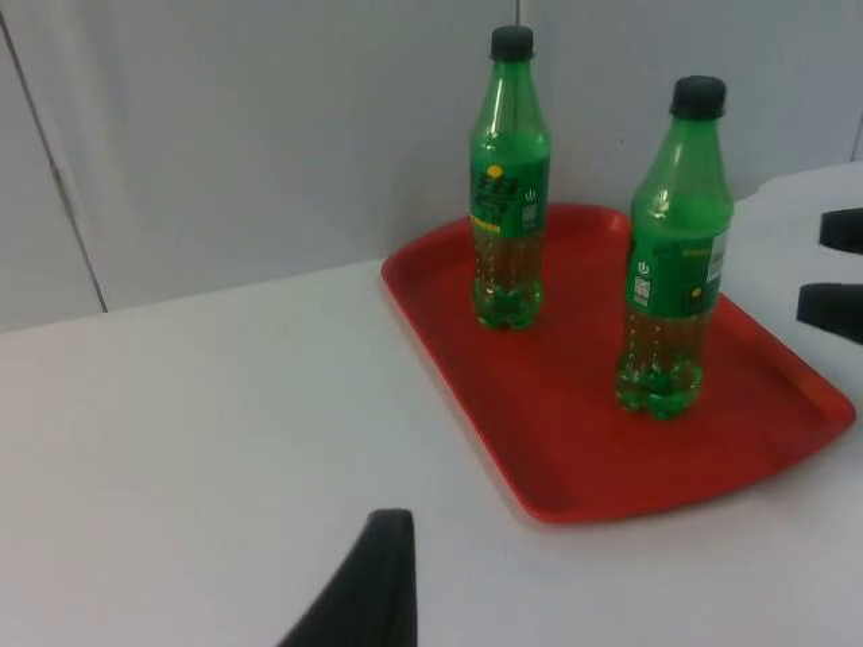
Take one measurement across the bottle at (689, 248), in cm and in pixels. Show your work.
Actual size ≈ 5.6 cm
Endpoints: (631, 238), (723, 254)
Size in pixels = √((723 - 631)² + (254 - 238)²) = 93 px
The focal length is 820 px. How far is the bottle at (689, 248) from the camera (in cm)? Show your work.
Distance = focal length · actual size / size in pixels = 820 · 5.6 / 93 = 49.4 cm
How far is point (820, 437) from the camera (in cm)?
56.4
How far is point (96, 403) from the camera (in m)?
0.632
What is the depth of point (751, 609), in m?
0.470
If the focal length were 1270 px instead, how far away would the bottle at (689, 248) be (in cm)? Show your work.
Distance = focal length · actual size / size in pixels = 1270 · 5.6 / 93 = 76.5 cm
